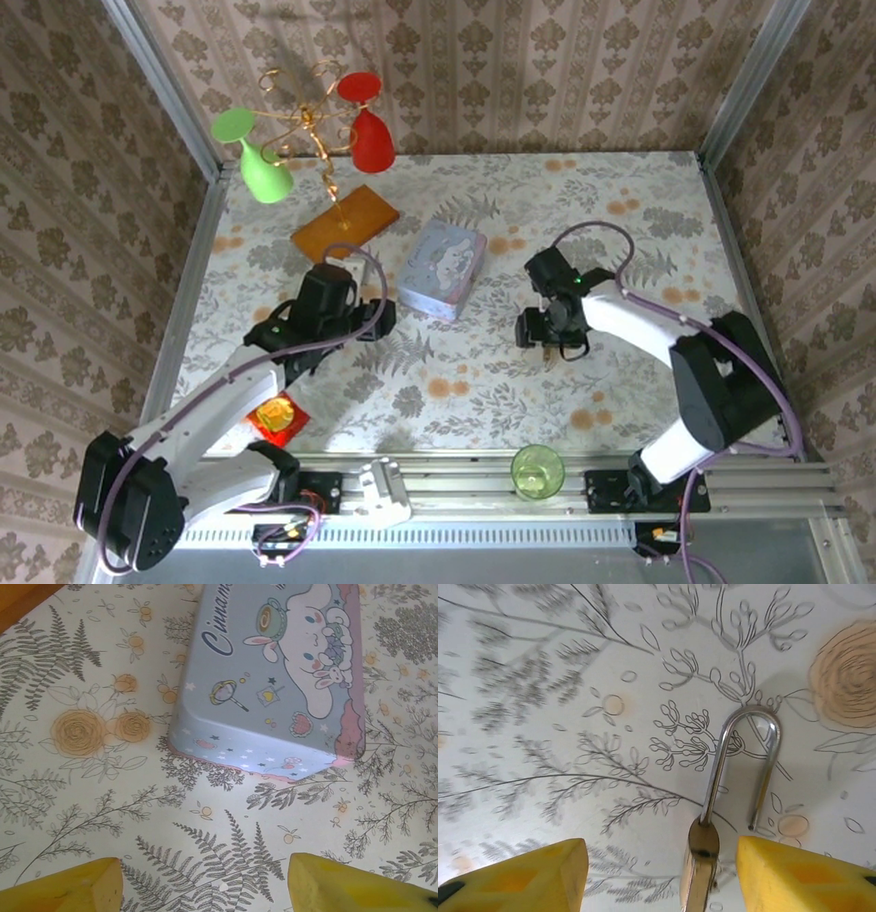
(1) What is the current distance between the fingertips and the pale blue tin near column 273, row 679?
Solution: 0.141 m.
